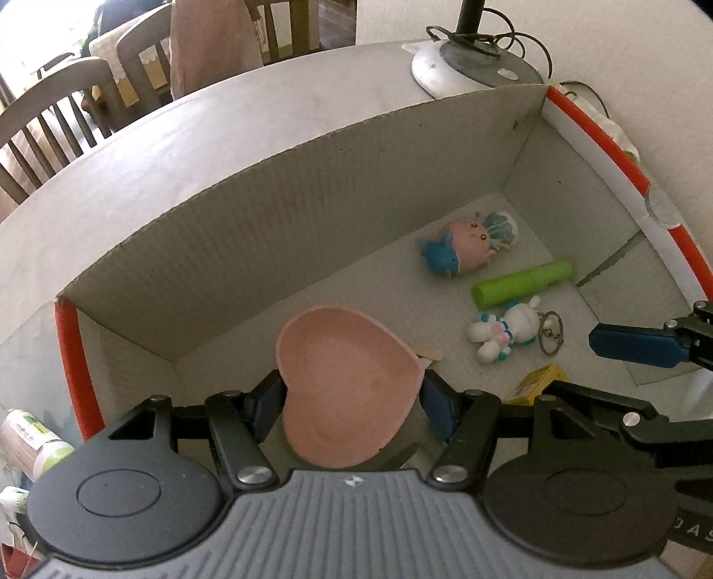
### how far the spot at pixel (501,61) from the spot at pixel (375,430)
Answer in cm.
My estimate is 38.5 cm.

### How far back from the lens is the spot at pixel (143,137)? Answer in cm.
Looks like 26.1 cm.

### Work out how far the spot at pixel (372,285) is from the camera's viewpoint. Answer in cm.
Somewhere near 20.0 cm.

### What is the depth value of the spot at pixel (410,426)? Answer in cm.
16.4 cm or so.

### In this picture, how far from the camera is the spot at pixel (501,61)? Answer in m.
It's roughly 0.278 m from the lens.

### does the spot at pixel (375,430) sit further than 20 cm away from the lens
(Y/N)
N

